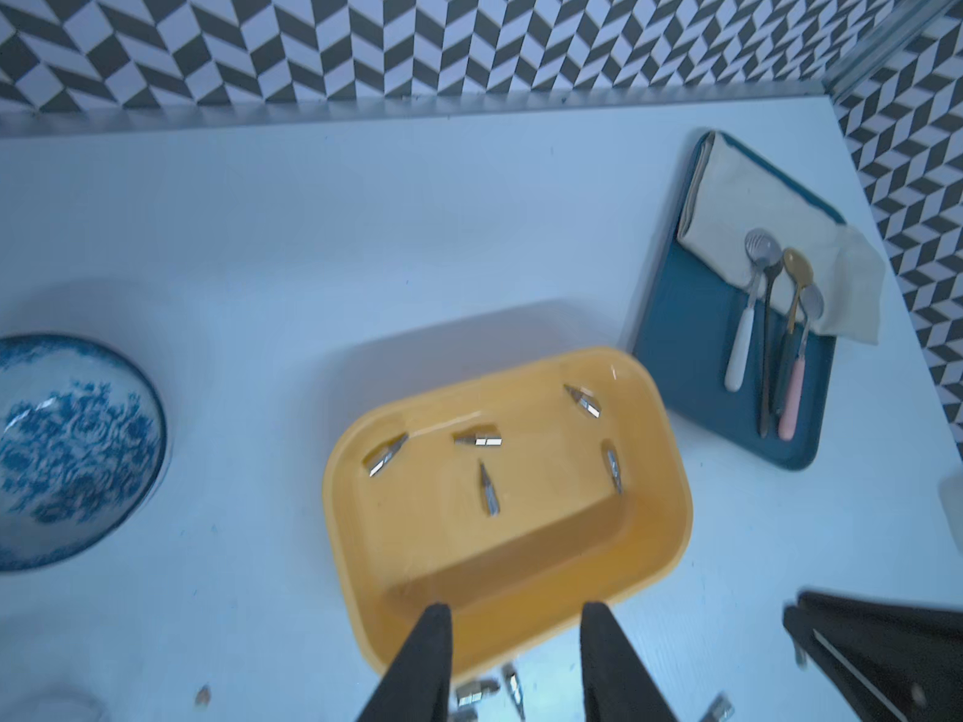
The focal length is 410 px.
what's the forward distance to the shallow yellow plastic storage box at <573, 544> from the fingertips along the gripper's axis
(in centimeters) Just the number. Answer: 18
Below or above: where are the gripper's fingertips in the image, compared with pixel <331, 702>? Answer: above
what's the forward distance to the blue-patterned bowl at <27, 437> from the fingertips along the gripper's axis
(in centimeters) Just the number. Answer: 14
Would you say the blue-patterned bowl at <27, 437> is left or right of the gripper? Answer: left
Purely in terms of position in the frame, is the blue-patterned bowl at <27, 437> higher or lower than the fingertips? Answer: higher
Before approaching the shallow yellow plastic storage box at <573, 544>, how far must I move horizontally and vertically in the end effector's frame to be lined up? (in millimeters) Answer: 78 right and 185 down
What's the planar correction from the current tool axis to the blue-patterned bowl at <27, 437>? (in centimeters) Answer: 27 left and 6 down
